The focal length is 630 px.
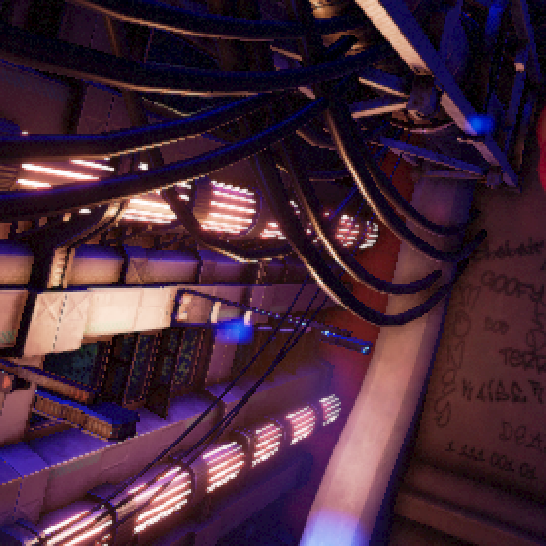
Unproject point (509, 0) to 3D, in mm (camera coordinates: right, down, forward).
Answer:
(3157, -3643, 7747)

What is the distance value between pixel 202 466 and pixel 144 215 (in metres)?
4.88

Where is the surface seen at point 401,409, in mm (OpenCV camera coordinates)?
(2491, 2545, 12028)

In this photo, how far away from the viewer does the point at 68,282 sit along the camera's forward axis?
8.69 metres

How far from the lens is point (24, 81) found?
22.8 ft

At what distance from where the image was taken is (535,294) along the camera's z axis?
1292 cm

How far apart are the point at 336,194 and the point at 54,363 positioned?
7.60m

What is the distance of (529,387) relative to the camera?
1300 centimetres

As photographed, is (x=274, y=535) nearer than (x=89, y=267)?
No

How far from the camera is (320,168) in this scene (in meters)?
15.4

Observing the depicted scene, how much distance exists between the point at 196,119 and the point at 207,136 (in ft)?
20.7

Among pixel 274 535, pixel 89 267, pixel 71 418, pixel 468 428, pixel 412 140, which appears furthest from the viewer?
pixel 274 535

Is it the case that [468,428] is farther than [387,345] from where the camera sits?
Yes

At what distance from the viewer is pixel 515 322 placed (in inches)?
517

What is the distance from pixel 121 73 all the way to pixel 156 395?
9376mm

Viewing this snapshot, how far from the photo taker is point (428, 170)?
1224 cm

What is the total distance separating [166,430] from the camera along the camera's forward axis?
11.1m

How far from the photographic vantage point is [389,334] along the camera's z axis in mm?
12604

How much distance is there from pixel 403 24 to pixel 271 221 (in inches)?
272

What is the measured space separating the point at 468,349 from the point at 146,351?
22.3ft

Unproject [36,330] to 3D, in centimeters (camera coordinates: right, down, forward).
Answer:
(-263, 61, 789)

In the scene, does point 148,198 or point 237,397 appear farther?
point 237,397

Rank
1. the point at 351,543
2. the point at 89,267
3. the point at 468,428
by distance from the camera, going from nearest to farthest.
the point at 89,267 < the point at 351,543 < the point at 468,428
